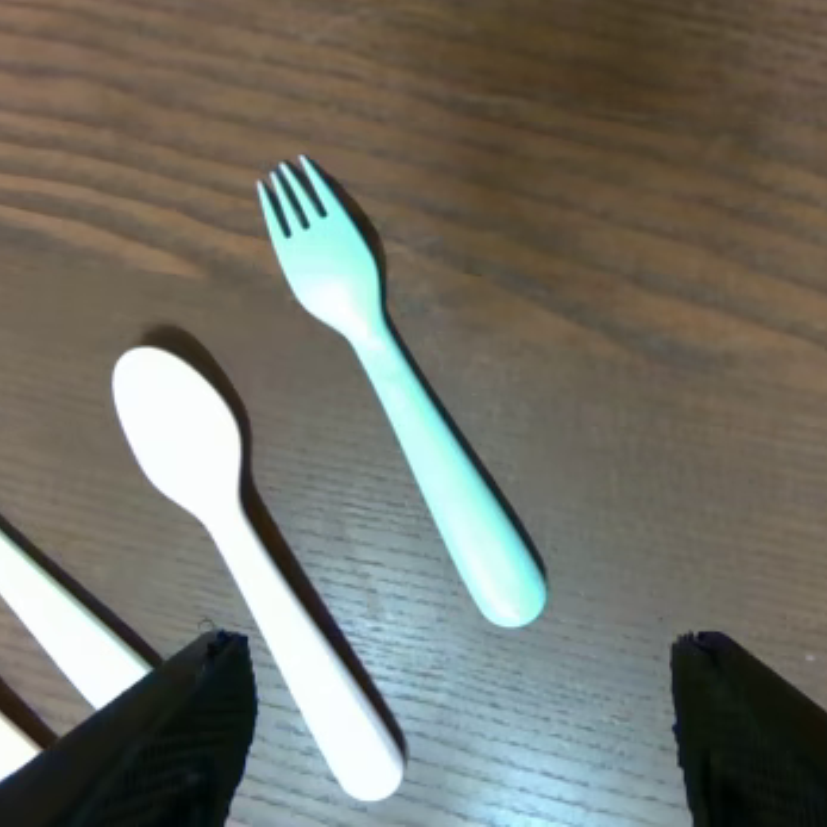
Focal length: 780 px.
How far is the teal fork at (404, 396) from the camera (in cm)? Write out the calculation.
Physical span: about 15.8 cm
Opposite edges: (274, 174), (535, 618)
Span in pixels = sqrt((535 - 274)^2 + (618 - 174)^2) = 515 px
Distance from the camera = focal length * physical span / span in pixels = 780 * 15.8 / 515 = 23.9 cm
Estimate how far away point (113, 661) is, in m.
0.247
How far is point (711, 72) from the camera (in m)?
0.233
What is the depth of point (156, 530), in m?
0.249
